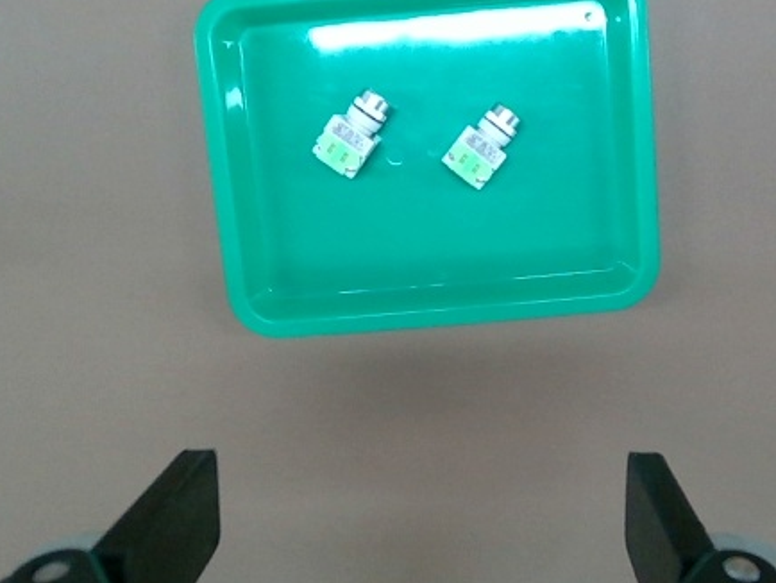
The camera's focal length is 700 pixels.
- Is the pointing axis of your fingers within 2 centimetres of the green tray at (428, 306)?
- no
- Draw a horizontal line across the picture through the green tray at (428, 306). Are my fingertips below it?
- yes
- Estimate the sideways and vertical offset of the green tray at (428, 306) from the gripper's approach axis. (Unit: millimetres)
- left by 22 millimetres and down by 49 millimetres
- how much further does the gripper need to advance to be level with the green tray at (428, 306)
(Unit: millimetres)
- roughly 374 millimetres
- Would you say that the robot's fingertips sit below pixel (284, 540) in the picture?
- no
